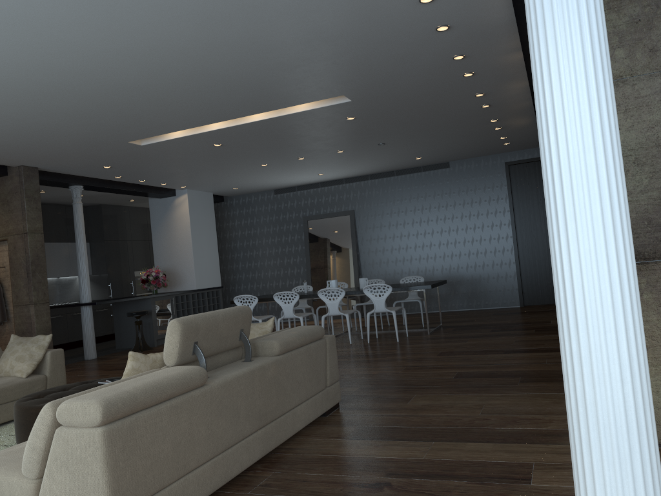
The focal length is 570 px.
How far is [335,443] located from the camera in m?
3.71

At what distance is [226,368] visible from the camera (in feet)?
11.4

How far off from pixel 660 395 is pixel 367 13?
319cm

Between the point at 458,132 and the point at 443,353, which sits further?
the point at 458,132

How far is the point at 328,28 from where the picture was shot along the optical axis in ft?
14.7

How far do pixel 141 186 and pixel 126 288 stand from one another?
3.15 metres

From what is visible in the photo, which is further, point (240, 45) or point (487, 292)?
point (487, 292)

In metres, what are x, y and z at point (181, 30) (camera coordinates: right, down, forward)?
(-1.11, -1.62, 4.26)

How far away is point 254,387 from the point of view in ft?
11.2

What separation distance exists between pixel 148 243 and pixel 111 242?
1.24 m

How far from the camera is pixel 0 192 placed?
8278 mm

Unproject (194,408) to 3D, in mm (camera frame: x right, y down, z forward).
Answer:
(-679, 801, 2860)

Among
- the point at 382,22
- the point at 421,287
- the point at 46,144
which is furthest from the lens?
the point at 421,287

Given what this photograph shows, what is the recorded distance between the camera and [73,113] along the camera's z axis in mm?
6001

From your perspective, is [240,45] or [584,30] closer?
[584,30]

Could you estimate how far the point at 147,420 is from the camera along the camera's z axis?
8.34 feet

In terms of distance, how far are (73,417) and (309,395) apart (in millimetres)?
1994

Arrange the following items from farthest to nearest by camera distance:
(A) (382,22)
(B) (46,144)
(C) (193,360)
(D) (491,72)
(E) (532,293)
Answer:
(E) (532,293), (B) (46,144), (D) (491,72), (A) (382,22), (C) (193,360)

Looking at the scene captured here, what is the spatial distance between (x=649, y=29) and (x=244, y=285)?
36.3 feet

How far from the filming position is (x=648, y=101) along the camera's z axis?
3.08m

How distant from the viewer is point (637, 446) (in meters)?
1.21

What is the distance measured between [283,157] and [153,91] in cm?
397

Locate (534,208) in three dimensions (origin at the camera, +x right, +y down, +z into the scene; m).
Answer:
(3.93, -0.76, 11.01)
